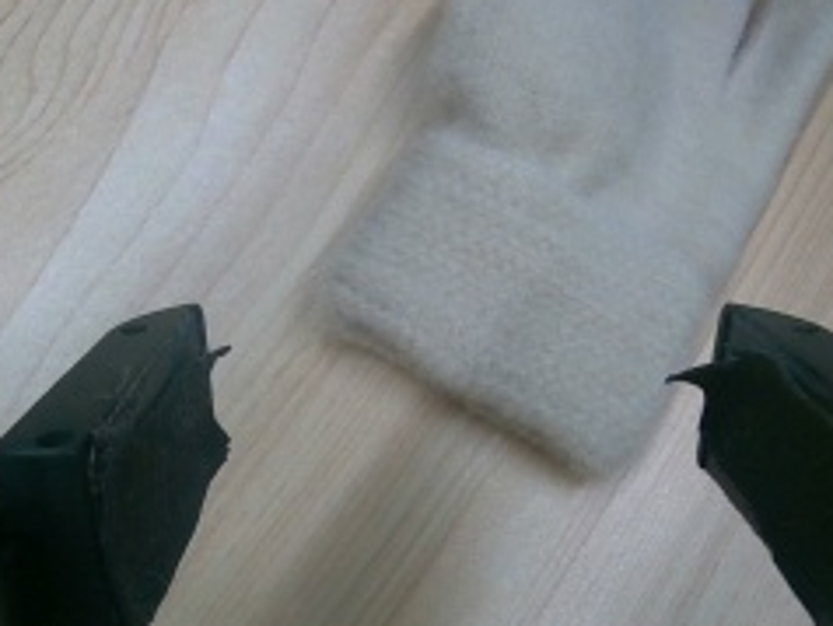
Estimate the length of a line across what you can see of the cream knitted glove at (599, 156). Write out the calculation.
Real size ≈ 8.8 cm
Endpoints: (427, 69), (745, 230)
Apparent size = √((745 − 427)² + (230 − 69)²) = 356 px
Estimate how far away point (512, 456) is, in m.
0.167
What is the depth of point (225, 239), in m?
0.171
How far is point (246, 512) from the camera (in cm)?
15.6
